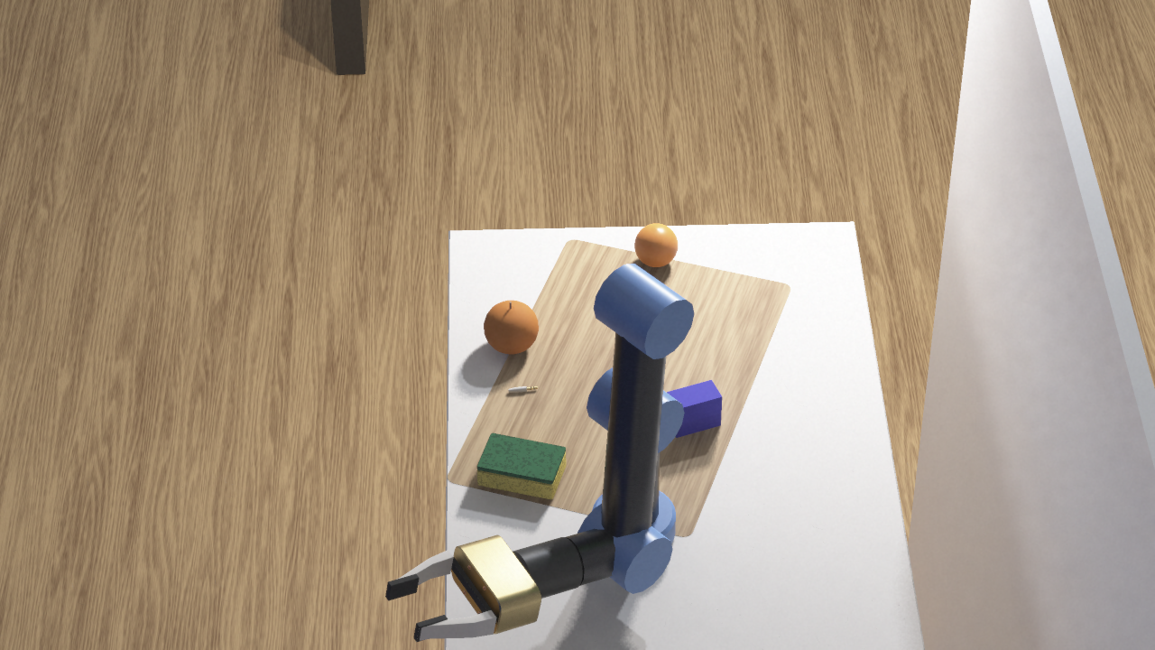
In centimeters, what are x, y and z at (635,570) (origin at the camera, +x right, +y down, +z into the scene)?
(6.5, 27.2, 293.6)

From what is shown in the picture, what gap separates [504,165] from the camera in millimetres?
4988

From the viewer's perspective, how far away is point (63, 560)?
4247 millimetres

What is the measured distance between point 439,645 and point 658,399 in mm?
1326

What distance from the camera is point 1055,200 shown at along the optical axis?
9.171 ft

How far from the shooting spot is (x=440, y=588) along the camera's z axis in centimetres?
419.9

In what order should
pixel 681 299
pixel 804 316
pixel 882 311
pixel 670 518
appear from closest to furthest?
pixel 681 299 → pixel 670 518 → pixel 804 316 → pixel 882 311

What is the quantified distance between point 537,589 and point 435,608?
4.356 feet

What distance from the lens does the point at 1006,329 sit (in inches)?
121.93

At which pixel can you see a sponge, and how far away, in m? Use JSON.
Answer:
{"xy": [522, 466], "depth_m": 3.127}

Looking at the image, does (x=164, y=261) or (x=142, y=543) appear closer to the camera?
(x=142, y=543)

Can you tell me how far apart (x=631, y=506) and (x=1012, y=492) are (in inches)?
18.66

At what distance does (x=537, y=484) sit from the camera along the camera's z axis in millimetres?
3118

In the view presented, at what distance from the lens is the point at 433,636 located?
2825 mm

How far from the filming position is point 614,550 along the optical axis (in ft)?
9.628

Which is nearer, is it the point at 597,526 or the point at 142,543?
the point at 597,526

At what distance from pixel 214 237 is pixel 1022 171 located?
86.46 inches

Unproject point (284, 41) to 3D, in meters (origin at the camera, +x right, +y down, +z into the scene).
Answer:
(-0.584, -0.566, 5.285)
